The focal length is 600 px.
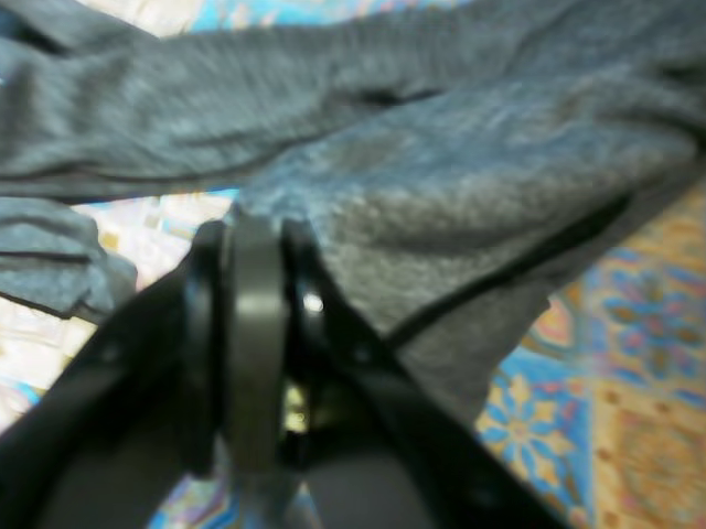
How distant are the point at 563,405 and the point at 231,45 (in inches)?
11.16

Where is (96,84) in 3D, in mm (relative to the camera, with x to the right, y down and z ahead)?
(-142, -101, 320)

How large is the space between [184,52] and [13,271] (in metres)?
0.16

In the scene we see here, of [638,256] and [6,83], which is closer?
[6,83]

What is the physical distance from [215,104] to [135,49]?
5.7 centimetres

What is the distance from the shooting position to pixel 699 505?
36.6 cm

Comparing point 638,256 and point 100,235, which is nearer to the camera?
point 100,235

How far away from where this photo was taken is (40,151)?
0.29m

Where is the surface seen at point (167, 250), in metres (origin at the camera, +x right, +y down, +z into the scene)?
(-0.097, -0.007, 0.301)

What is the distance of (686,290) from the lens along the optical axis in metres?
0.42

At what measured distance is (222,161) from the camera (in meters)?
0.33

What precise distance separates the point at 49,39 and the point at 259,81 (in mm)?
122

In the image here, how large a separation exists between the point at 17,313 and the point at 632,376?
1.130 ft

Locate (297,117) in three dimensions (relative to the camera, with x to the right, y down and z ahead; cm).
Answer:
(-3.4, -8.6, 35.4)

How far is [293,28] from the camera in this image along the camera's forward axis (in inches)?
14.85

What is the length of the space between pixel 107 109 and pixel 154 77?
3.5cm

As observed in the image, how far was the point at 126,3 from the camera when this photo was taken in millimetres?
346

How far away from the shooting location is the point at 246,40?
14.31 inches

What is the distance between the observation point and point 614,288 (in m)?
0.40

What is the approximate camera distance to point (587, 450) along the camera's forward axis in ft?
1.16
